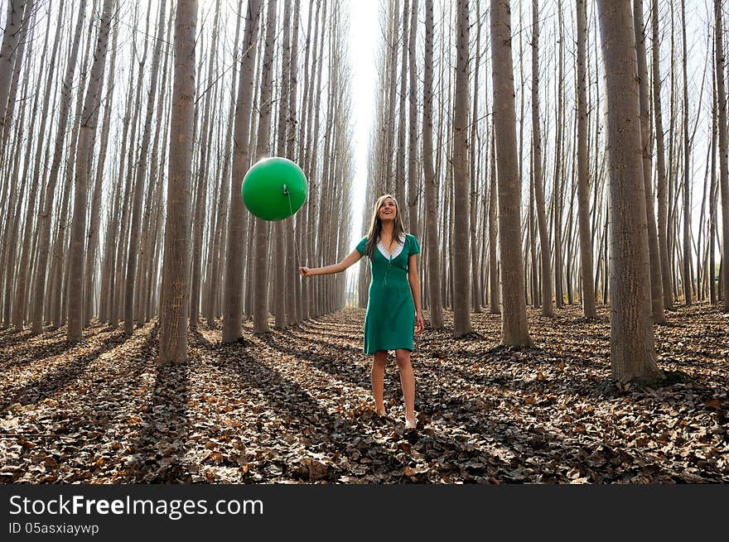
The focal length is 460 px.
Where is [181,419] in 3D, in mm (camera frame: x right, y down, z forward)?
(-1560, 1266, 3949)

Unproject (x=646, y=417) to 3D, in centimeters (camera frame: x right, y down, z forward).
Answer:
(208, 108, 340)

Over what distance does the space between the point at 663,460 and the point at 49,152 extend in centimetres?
1753

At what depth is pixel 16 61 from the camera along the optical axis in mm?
10125

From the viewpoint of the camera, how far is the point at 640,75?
8.69 metres

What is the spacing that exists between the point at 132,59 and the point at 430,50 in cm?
1067

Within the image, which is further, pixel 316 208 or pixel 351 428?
pixel 316 208

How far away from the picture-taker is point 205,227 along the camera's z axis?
2034 centimetres

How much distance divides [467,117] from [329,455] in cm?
745

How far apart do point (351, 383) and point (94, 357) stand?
15.3ft

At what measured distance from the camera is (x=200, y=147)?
15234mm

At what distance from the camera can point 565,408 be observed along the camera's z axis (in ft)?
13.0

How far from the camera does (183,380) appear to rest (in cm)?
565

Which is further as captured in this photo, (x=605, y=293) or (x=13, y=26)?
(x=605, y=293)

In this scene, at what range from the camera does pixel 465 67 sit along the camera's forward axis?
8.78m

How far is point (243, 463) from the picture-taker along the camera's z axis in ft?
9.41

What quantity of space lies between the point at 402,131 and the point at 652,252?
840 centimetres

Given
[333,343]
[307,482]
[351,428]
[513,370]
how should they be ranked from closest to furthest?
[307,482] → [351,428] → [513,370] → [333,343]

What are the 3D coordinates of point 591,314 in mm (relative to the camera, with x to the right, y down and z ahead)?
(4826, 914, 9812)

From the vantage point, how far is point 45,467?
8.85ft

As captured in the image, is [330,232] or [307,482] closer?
[307,482]

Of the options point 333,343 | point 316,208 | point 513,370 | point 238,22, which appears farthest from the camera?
point 316,208

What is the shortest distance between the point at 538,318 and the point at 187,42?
924 centimetres
